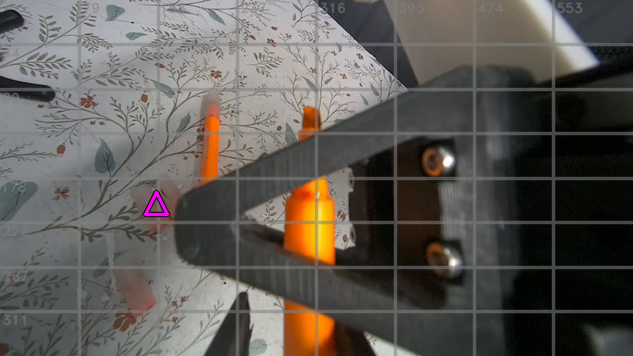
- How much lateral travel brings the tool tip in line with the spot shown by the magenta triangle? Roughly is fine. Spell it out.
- left: one hundred nine millimetres
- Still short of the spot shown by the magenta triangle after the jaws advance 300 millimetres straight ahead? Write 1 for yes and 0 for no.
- 0
